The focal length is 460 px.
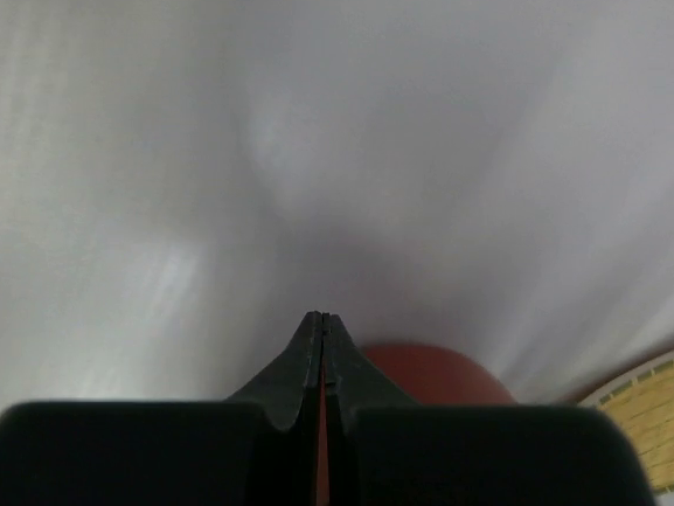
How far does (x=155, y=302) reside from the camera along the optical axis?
154 millimetres

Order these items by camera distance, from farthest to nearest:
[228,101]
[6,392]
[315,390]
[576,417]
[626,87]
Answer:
[626,87]
[6,392]
[228,101]
[315,390]
[576,417]

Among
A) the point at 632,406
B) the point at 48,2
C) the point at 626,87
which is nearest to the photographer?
the point at 48,2

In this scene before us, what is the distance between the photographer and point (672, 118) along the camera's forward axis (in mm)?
195

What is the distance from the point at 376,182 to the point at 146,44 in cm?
8.1

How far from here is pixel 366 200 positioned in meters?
0.16

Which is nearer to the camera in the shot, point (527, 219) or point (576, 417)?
point (576, 417)

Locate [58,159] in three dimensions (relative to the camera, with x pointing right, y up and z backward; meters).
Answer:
(-0.076, 0.025, -0.123)

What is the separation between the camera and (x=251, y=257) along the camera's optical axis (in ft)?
0.52

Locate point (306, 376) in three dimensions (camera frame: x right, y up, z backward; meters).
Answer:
(-0.006, -0.025, -0.092)

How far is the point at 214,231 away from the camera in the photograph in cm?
14.8

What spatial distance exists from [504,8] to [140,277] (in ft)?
0.47

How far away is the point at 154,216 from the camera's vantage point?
0.14m

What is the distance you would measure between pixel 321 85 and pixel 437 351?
0.13m

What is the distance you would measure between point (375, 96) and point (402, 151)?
0.02 m

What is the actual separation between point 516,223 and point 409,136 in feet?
0.23

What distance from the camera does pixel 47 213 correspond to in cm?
12.8

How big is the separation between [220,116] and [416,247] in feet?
0.29

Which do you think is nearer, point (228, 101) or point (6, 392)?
point (228, 101)

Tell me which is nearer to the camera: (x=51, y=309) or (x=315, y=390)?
(x=315, y=390)

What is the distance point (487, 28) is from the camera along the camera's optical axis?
14.7cm

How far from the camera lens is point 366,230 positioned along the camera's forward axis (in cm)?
16.9

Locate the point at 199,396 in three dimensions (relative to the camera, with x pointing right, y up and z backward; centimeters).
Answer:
(-5.6, -5.8, -18.1)
